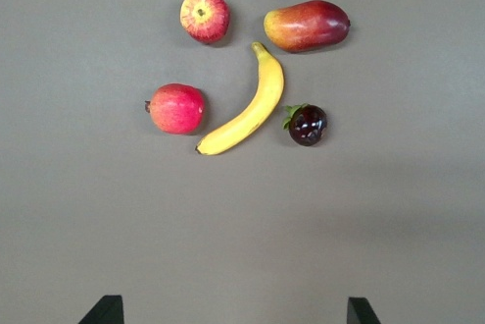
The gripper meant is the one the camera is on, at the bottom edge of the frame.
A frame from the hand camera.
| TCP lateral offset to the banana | Left 3.6 centimetres. |
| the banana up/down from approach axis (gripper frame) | Up 8.3 centimetres. |
